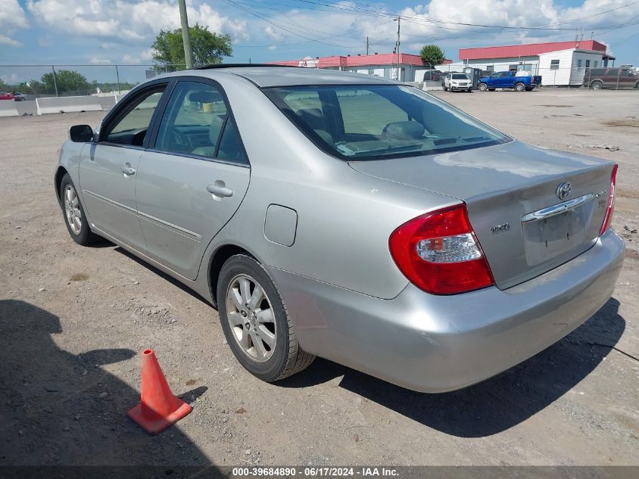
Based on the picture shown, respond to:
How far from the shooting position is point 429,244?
2153mm

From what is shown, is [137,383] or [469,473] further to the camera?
[137,383]

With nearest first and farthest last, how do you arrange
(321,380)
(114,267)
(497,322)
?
(497,322)
(321,380)
(114,267)

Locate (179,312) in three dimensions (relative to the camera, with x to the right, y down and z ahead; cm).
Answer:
(-106, 55, 397)

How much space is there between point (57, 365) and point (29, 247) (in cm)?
273

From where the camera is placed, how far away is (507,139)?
3.37 metres

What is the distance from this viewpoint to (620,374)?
10.2 ft

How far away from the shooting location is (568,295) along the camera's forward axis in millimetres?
2499

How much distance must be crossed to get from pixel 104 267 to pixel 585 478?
4166 millimetres

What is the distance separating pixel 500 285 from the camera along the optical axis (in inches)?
90.3

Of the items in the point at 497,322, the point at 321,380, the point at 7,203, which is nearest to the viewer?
the point at 497,322

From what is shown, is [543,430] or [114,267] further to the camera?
[114,267]

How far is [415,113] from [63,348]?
279 cm

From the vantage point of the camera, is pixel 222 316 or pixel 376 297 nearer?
pixel 376 297

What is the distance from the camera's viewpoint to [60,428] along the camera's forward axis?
2677mm

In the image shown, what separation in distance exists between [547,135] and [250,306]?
42.8 ft

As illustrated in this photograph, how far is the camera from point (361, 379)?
122 inches

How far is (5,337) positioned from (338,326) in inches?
100

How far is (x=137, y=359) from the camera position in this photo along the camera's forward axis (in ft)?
10.9

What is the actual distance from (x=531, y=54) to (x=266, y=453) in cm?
7849

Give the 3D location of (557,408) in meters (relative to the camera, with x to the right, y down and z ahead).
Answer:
(1.28, 0.91, 2.82)

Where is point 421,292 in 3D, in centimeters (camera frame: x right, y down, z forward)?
(42, 22, 216)

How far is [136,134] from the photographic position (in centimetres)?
420
